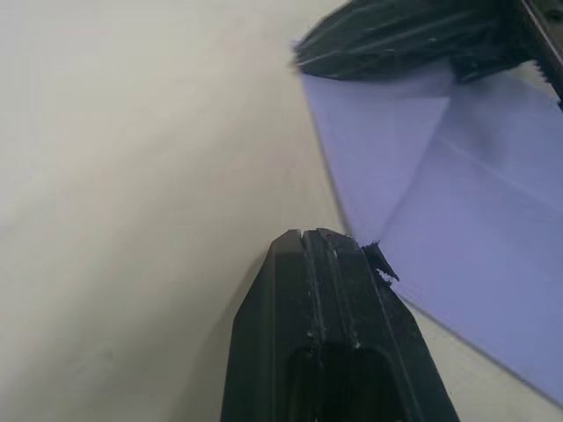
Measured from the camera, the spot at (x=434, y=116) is 121 millimetres away.
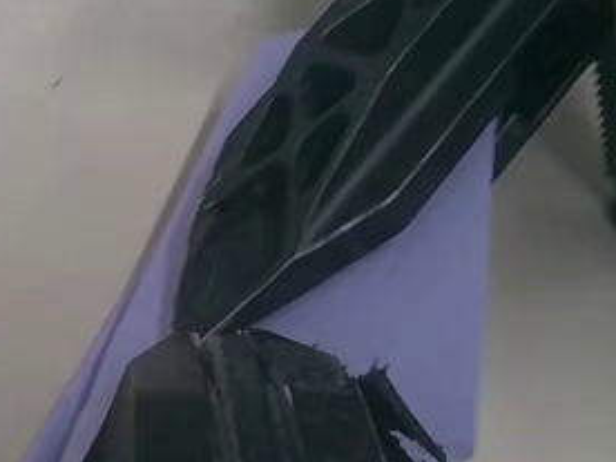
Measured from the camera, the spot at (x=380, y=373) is 98 millimetres away.
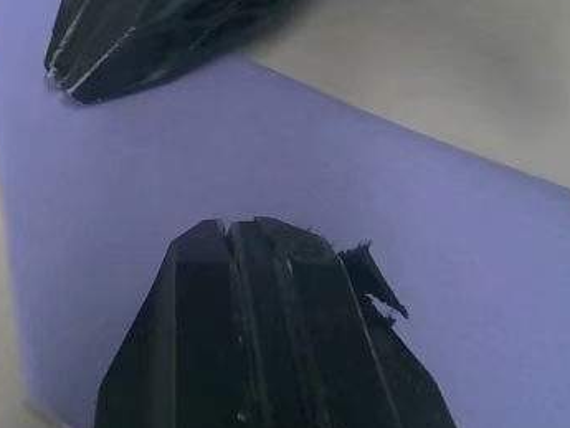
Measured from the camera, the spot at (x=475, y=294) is 100 millimetres away.
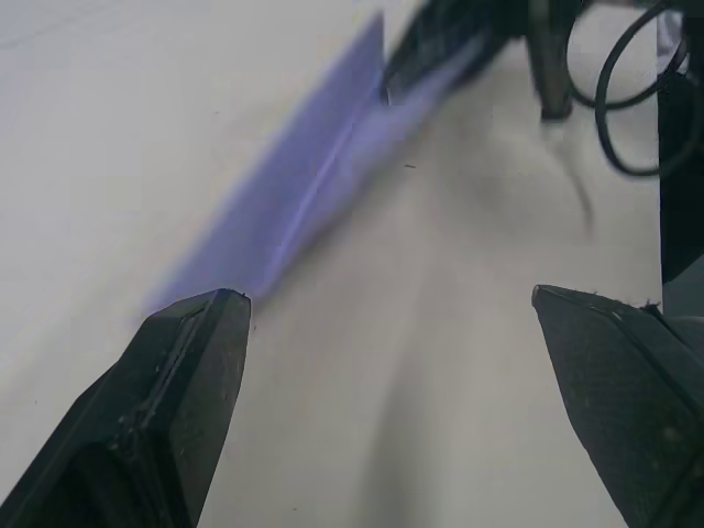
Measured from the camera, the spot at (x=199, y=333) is 70 millimetres away.
